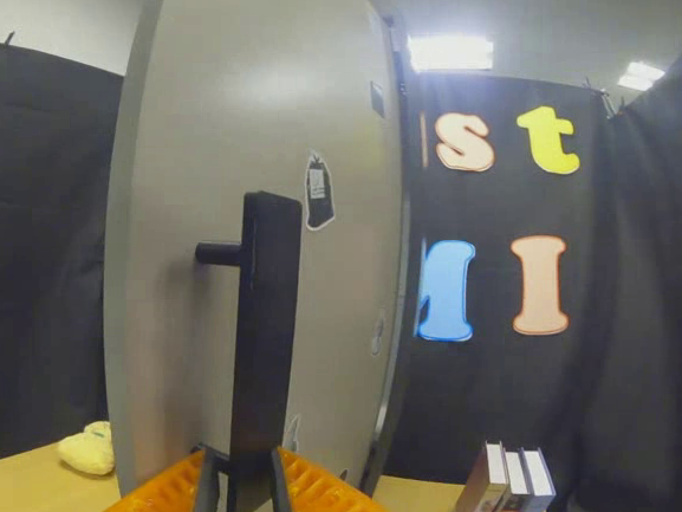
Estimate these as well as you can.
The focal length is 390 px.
1. Range to pixel x=540, y=444? Report lengths in centimeters.
Roughly 85.5 cm.
2. How far is pixel x=460, y=442 from me, looking through this camera? Report lengths in centimeters.
Roughly 92.3 cm.
3. Depth to pixel x=32, y=409, please. Report lengths in centimeters.
Roughly 80.6 cm.
4. What's the camera depth reading for pixel x=521, y=436? Report lengths in centimeters.
Roughly 87.8 cm.
5. quick q: pixel x=423, y=445 under 150 cm from the cam? Reply YES or NO.
YES.
6. What's the depth to pixel x=397, y=390? Report lengths in centimeters.
Roughly 43.3 cm.
7. Can you tell how far pixel x=51, y=362 is from the camera? Report lengths in centimeters.
Roughly 90.2 cm.
8. how far between pixel x=521, y=436 and pixel x=32, y=409
Report lengths in centimeters.
Roughly 144.7 cm.
